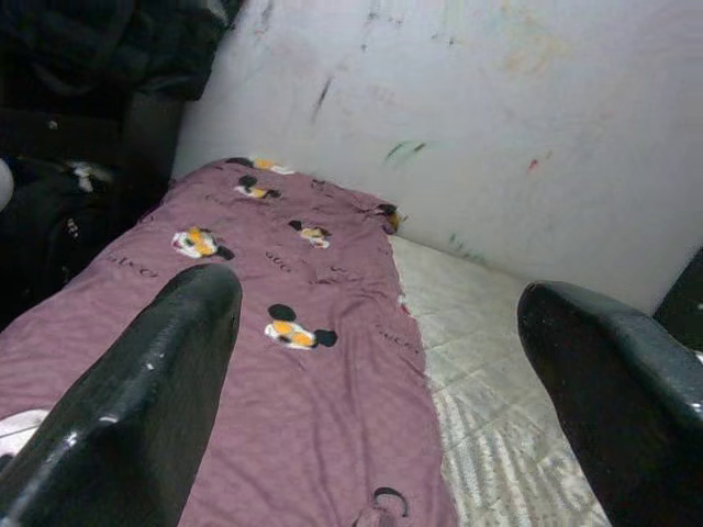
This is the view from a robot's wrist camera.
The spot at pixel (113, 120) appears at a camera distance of 103.4cm.
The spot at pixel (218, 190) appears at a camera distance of 120.0cm.
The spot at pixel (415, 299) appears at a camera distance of 112.8cm.
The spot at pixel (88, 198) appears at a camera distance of 109.0cm.
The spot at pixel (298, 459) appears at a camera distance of 53.9cm.
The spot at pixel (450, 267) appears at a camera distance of 144.9cm.
